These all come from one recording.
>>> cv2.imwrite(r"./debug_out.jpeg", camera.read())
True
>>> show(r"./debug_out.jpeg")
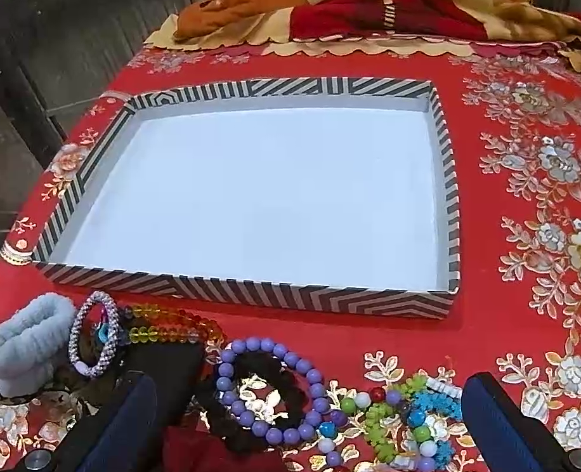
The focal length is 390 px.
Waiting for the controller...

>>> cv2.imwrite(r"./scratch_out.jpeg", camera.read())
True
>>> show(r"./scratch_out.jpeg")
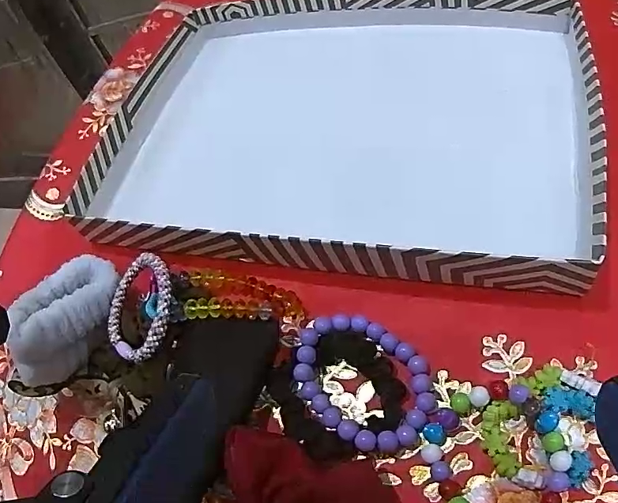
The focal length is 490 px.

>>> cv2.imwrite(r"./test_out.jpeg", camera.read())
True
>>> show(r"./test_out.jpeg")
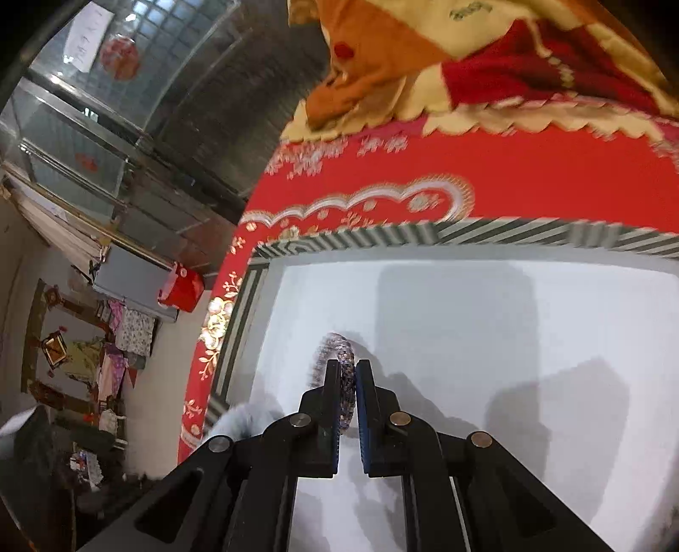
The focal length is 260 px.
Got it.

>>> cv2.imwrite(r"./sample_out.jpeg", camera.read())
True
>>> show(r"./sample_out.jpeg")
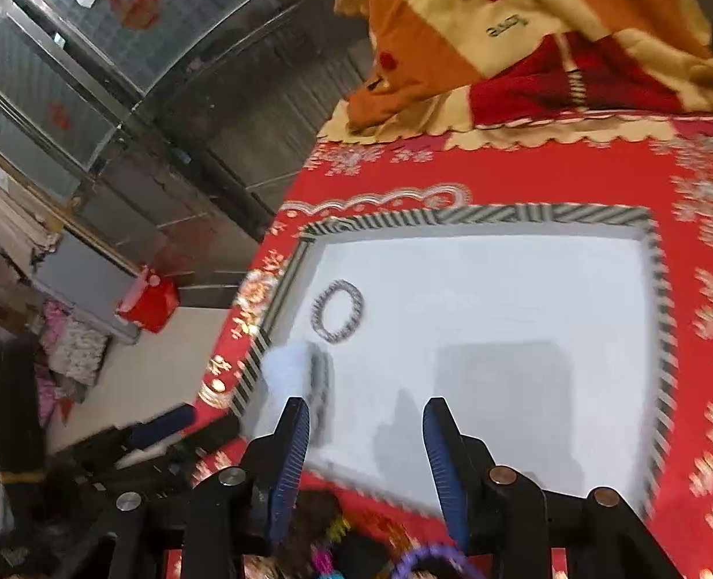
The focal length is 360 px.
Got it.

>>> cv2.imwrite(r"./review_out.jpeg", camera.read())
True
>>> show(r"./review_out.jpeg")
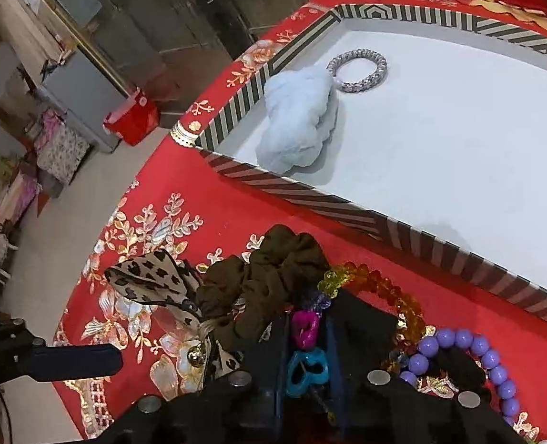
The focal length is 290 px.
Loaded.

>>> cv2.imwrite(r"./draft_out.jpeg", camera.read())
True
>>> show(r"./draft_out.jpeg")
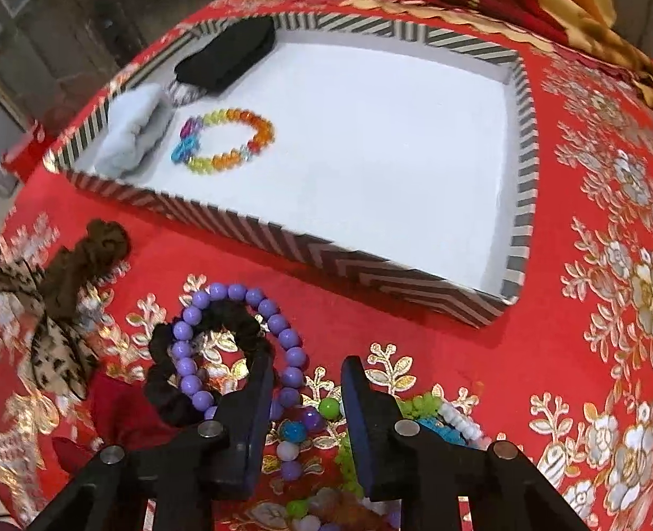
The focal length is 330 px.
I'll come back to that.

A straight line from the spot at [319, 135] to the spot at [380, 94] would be 6.4 centimetres long.
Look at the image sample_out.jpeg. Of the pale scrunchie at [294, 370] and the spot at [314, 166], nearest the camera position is the pale scrunchie at [294, 370].
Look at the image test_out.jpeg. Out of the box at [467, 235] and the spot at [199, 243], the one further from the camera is the spot at [199, 243].
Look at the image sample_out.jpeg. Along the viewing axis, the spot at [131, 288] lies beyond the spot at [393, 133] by 182.3 centimetres.
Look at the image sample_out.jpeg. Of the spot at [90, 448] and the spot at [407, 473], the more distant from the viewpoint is the spot at [407, 473].
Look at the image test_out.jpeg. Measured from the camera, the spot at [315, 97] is 29.2 centimetres away.
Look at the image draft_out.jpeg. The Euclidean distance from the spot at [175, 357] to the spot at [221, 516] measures 8.0 centimetres.
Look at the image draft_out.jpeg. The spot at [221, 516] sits 11.3 centimetres from the camera.
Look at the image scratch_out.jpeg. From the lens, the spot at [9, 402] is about 29.0 centimetres away.
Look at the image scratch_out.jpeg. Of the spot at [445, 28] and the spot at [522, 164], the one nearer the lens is the spot at [522, 164].
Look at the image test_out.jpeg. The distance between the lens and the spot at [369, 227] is 14.3 centimetres.
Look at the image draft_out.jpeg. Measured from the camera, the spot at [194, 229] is 18.3 centimetres away.
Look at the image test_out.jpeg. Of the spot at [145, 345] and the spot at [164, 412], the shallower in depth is the spot at [164, 412].
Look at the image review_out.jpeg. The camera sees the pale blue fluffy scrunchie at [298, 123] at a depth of 16.5 centimetres.
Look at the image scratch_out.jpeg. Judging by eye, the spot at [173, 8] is 48.2 centimetres from the camera.
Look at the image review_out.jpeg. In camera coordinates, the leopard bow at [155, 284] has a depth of 16.8 centimetres.
